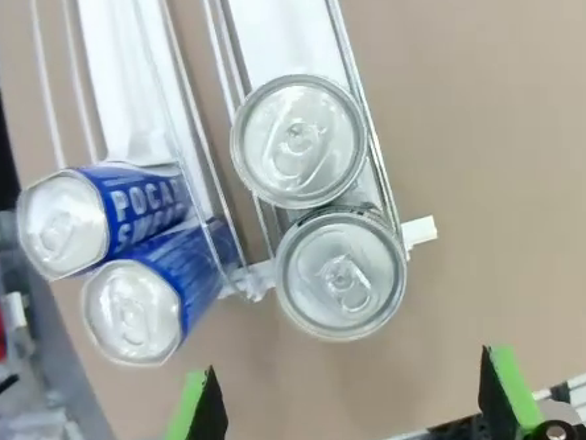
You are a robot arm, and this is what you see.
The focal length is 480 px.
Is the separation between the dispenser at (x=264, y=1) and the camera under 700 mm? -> Yes.
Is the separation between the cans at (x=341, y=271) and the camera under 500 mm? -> Yes.
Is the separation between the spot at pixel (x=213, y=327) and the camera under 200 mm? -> No.
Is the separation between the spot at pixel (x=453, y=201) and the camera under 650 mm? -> Yes.
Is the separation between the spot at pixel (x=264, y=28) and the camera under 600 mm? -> Yes.
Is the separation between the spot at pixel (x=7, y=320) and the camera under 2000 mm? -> Yes.
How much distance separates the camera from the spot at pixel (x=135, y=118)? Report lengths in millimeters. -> 335 mm.
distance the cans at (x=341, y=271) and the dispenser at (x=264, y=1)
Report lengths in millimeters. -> 219 mm.
